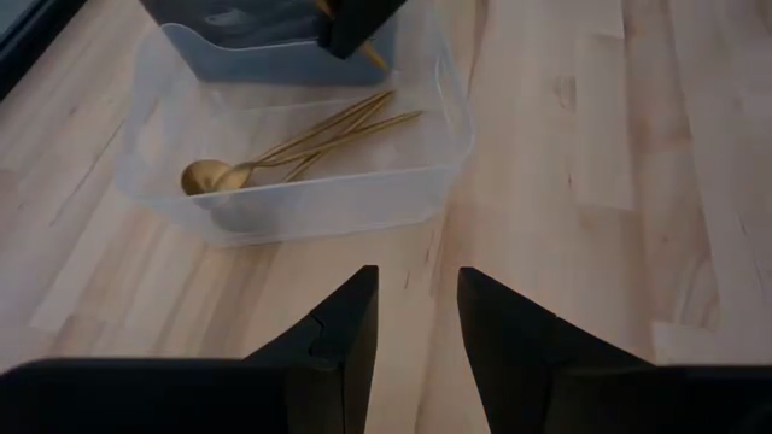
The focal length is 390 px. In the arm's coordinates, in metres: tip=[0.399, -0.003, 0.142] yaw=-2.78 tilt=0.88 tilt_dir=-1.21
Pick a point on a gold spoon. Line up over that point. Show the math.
Gold spoon: pixel (205, 170)
Going straight down, the gripper lands at: (404, 375)
Gap right in the image ≈ -0.138 m
Gap up in the image ≈ 0.130 m
Image right, in the arm's axes = (cos(yaw), sin(yaw)) = (cos(-2.78), sin(-2.78)) = (-0.935, -0.354)
Image up, in the arm's axes = (-sin(yaw), cos(yaw)) = (0.354, -0.935)
Move = gap right × image right + gap up × image up = -0.138 × (-0.935, -0.354) + 0.130 × (0.354, -0.935) = (0.175, -0.073) m
Goal = tip + move = (0.399, -0.003) + (0.175, -0.073) = (0.574, -0.076) m
Distance to move = √(0.175² + (-0.073)²) = 0.190 m
Lined up before the move (within 0.02 m)? 0.190 ≥ 0.02, so no
